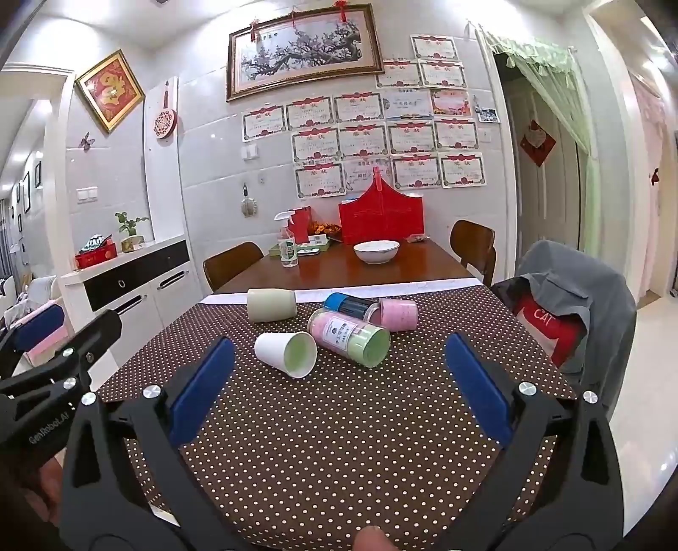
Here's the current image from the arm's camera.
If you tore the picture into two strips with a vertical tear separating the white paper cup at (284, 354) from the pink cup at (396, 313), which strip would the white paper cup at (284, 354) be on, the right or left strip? left
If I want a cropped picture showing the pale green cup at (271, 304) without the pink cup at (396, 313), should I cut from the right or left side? right
